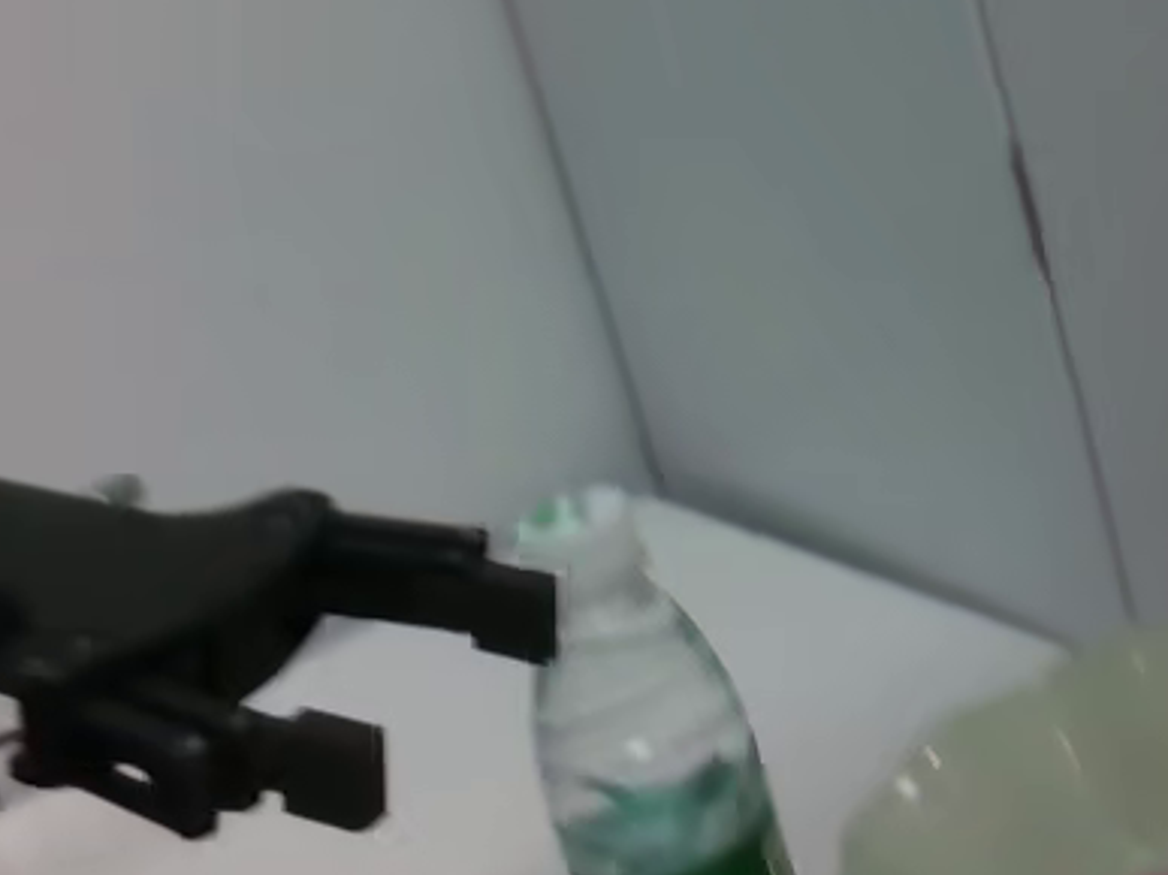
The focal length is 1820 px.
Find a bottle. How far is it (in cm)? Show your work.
Pixel: (644, 737)
Edge pixels: (540, 769), (743, 710)
Span in the image = √((743 − 540)² + (769 − 710)²) = 211 px
Actual span ≈ 5.7 cm
Depth = focal length × actual span / span in the image = 1820 × 5.7 / 211 = 49.2 cm
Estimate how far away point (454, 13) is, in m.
0.91
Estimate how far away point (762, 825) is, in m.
0.50
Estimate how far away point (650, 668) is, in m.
0.48
